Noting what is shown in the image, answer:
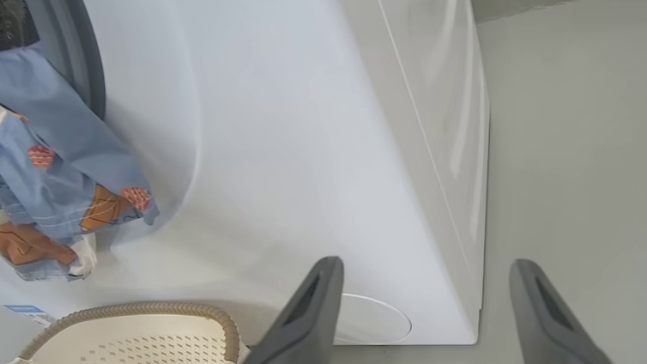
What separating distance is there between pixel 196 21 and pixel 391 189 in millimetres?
129

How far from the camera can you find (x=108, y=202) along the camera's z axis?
12.21 inches

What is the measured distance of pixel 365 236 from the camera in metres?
0.287

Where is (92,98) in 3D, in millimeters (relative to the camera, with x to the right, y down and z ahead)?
(-139, -51, 289)

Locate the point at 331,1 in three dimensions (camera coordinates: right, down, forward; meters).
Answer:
(0.004, -0.075, 0.178)

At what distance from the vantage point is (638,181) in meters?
0.423

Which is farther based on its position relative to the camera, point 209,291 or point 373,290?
point 209,291

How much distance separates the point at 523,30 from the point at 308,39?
27.71 inches

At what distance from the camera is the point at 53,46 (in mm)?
262

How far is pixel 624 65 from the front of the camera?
0.558 metres

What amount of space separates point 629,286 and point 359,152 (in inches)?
12.86

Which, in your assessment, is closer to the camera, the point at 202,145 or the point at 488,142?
the point at 202,145

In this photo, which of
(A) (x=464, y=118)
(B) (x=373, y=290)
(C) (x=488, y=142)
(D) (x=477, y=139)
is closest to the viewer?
(B) (x=373, y=290)

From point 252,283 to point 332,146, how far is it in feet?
0.628

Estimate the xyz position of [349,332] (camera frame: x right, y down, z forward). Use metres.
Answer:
(0.026, 0.151, 0.418)

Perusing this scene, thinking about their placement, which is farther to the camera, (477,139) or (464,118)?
(477,139)

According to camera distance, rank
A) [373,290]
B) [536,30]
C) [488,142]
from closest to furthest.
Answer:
[373,290] → [488,142] → [536,30]

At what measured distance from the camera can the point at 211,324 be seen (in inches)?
16.61

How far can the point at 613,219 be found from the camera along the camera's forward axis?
1.341 feet

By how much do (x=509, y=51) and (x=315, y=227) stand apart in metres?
0.600

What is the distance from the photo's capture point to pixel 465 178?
1.242 ft

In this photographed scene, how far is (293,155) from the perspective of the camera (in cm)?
24.7

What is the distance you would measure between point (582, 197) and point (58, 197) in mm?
492
